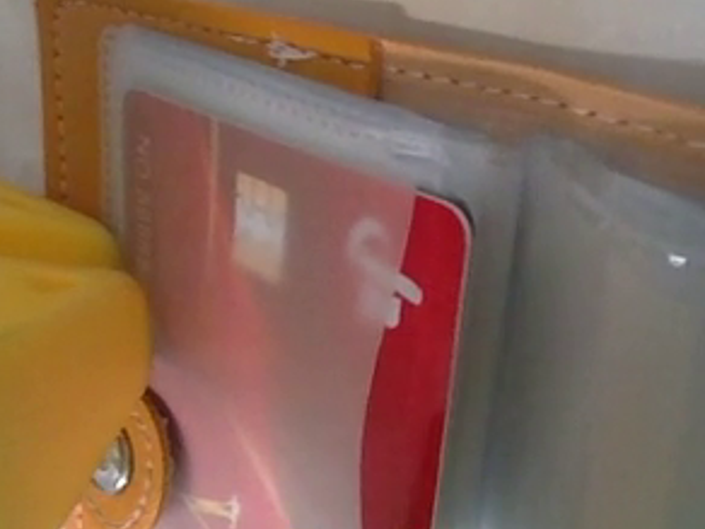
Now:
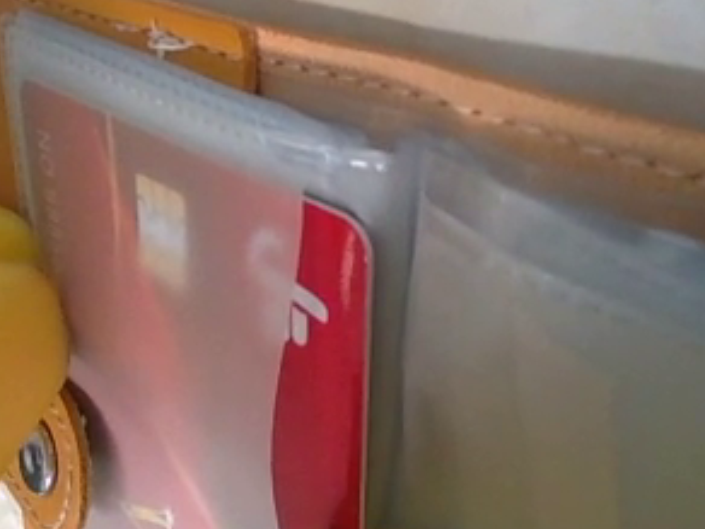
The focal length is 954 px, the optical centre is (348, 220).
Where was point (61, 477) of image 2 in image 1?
[137, 474]
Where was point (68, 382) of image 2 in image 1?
[148, 385]
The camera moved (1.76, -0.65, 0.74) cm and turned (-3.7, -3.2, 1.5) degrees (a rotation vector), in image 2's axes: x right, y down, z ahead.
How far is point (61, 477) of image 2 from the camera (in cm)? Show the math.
Match in image 1: (137, 474)
Lens distortion: small
Corrected for the turn = (137, 474) rotated by (3.7, 3.2, -1.5) degrees = (201, 411)
Shift in x = 201 - 61 = 140 px
Pixels from centre = 201 - 348 = -147 px
Depth = (focal length * move right - pixels from centre * move ahead) / shift = (954 * 1.76 - (-147) * 0.74) / 140 = (1679.04 - (-108.78)) / 140 = 1787.82 / 140 = 12.8 cm
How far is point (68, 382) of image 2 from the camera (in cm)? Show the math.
Match in image 1: (148, 385)
Lens distortion: small
Corrected for the turn = (148, 385) rotated by (3.7, 3.2, -1.5) degrees = (208, 325)
Shift in x = 208 - 68 = 140 px
Pixels from centre = 208 - 348 = -140 px
Depth = (focal length * move right - pixels from centre * move ahead) / shift = (954 * 1.76 - (-140) * 0.74) / 140 = (1679.04 - (-103.6)) / 140 = 1782.64 / 140 = 12.7 cm
